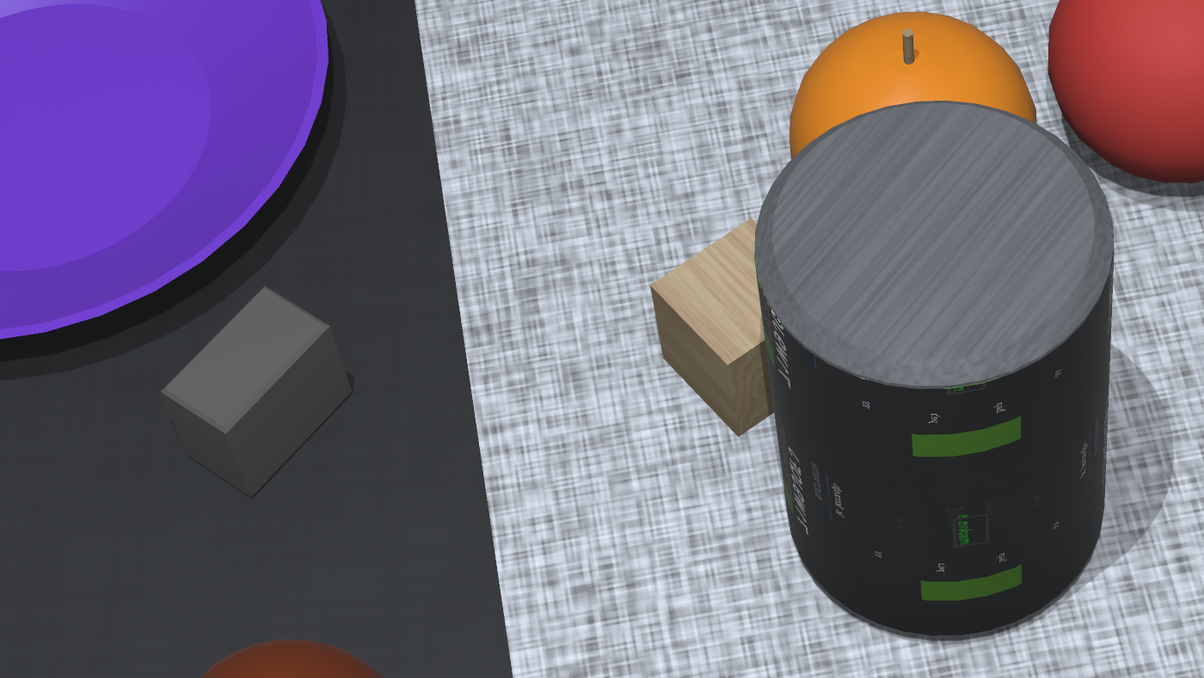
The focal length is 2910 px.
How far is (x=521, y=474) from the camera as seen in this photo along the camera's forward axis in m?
0.71

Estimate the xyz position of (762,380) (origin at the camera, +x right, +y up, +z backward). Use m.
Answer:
(0.038, -0.010, -0.697)

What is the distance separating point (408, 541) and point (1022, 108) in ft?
0.59

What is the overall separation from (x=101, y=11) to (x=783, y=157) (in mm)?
199

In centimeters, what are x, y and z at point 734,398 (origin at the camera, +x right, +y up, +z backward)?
(3.2, -1.4, -69.4)

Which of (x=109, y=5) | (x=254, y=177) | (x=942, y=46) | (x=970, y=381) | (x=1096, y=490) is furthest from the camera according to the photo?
(x=109, y=5)

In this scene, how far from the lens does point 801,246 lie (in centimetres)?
60.1

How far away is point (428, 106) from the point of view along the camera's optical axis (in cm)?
78.1

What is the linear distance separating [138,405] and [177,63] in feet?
0.36

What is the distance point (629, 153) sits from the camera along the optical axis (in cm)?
76.2

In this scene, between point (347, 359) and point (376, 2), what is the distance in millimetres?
120

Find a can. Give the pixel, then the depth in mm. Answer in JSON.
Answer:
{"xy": [939, 362], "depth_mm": 581}

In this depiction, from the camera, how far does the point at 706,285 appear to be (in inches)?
27.42

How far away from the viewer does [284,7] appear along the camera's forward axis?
782 millimetres

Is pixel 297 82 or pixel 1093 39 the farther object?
pixel 297 82

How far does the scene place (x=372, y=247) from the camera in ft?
2.48

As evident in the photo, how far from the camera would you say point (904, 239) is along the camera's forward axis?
0.60 metres

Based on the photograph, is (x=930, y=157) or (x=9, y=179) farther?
(x=9, y=179)
